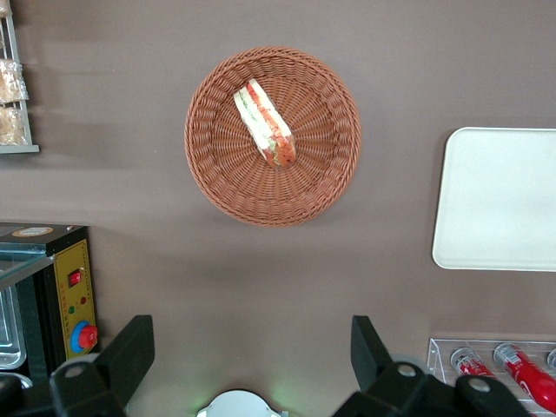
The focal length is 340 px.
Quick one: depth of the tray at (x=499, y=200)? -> The tray at (x=499, y=200) sits about 62.3 centimeters away.
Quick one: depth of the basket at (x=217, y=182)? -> It's about 59.9 centimeters away.
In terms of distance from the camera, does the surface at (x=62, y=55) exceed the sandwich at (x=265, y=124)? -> Yes.
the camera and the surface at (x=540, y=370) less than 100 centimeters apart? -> Yes.
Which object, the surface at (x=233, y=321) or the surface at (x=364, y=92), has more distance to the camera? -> The surface at (x=233, y=321), I'd say.
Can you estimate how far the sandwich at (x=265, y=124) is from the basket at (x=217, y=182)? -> Roughly 15.6 centimeters.
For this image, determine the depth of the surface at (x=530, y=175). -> The camera is 61.0 centimeters from the surface at (x=530, y=175).
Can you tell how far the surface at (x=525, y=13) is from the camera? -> Depth: 55.3 centimeters.
